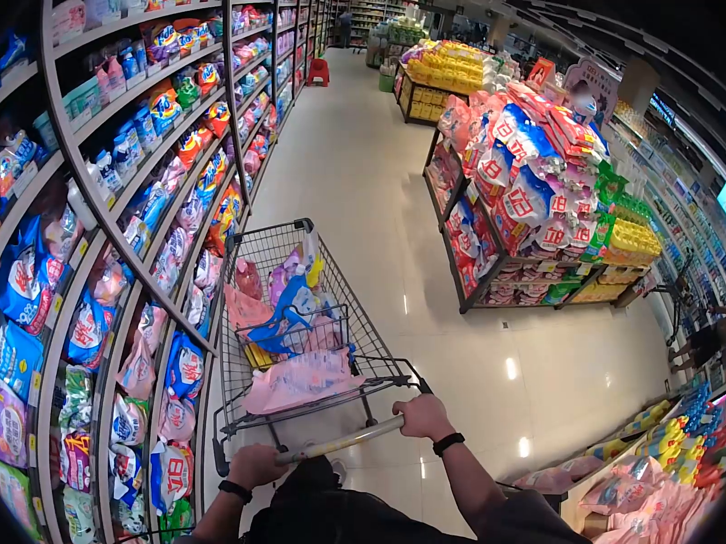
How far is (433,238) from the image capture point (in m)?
2.27

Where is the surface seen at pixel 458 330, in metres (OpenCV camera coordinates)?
(0.677, 0.415, 1.881)

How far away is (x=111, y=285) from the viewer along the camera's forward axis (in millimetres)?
640

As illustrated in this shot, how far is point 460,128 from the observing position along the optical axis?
1.77m

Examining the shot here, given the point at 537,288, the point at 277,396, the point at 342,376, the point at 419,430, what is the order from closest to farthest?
the point at 419,430, the point at 277,396, the point at 342,376, the point at 537,288

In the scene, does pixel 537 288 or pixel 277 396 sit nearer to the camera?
pixel 277 396

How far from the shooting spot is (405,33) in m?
5.13

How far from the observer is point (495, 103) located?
1.68m

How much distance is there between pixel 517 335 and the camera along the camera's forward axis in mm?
1890

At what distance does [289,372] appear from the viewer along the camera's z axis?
2.258ft

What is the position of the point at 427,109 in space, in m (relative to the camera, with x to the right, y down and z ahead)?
(0.957, -2.379, 3.520)

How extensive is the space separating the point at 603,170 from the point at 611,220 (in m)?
0.34

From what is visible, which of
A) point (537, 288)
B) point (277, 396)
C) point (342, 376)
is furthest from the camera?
point (537, 288)

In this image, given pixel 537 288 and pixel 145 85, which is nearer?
pixel 145 85

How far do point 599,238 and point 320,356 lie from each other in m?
1.82

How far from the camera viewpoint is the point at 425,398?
53.9 cm

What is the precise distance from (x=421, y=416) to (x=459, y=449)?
0.11 meters

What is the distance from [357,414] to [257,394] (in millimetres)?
857

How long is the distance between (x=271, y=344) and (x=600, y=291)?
2.73 metres

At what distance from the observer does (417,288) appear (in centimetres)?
193.4

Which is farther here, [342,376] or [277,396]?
[342,376]

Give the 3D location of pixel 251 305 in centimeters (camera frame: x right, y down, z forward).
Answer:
(-42.4, 13.0, 100.2)

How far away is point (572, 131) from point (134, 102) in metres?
2.12
